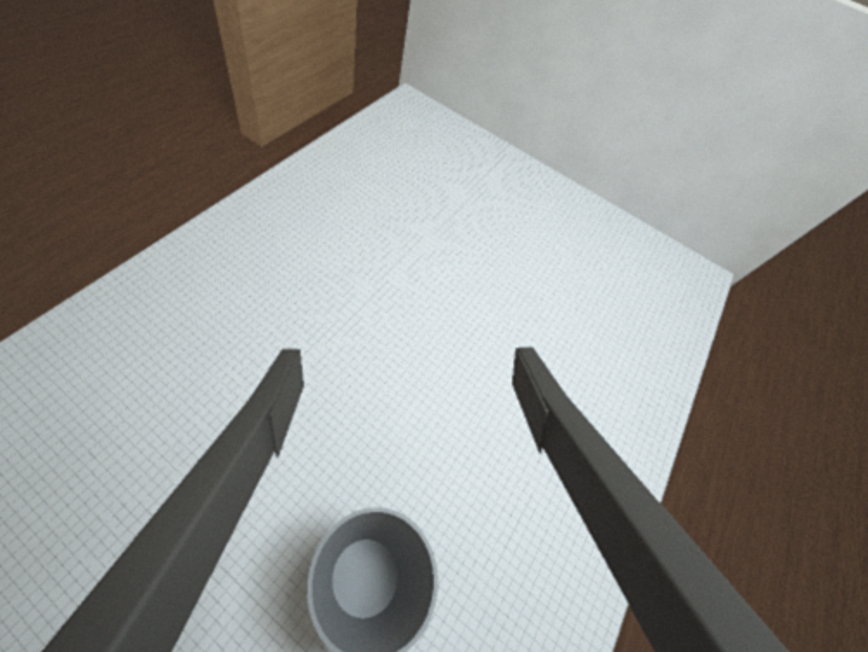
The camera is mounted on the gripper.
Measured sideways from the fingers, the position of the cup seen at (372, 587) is 0.03 m left.
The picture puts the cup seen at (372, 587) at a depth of 0.37 m.
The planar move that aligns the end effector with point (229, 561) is 0.15 m left and 0.28 m down.
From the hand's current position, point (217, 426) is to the left.
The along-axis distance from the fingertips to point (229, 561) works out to 0.13 m.
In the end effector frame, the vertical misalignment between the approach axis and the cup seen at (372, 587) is 0.30 m down.
